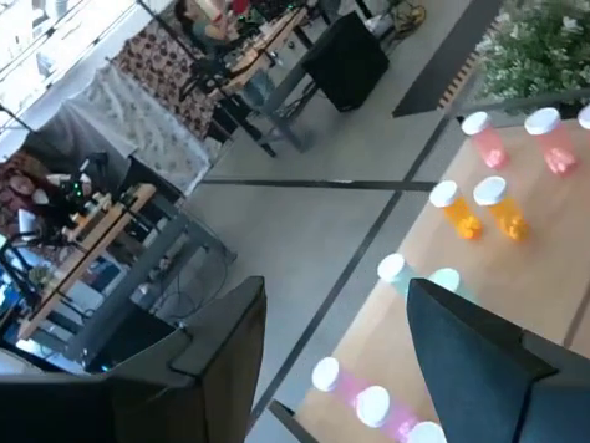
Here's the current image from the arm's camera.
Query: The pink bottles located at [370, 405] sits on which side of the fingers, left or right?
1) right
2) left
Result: 1) right
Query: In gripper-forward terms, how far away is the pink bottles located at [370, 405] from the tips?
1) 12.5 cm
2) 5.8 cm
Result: 1) 12.5 cm
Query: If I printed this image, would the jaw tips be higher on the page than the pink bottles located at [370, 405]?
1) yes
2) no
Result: 1) yes
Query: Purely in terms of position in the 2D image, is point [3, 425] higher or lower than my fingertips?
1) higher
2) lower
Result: 2) lower
